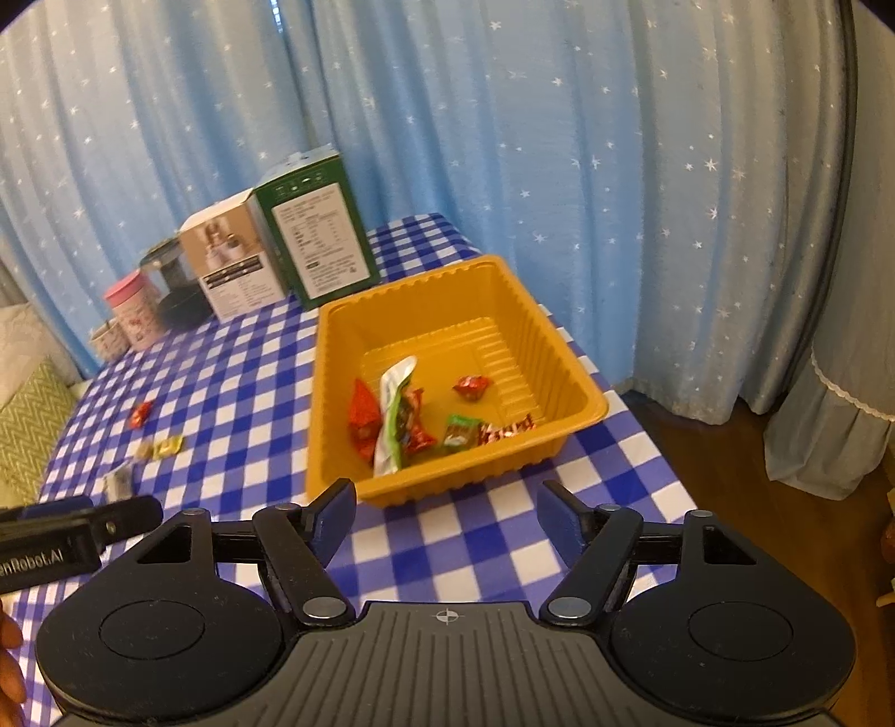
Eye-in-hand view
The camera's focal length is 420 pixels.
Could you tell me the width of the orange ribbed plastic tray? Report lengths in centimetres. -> Close to 21.2 cm.
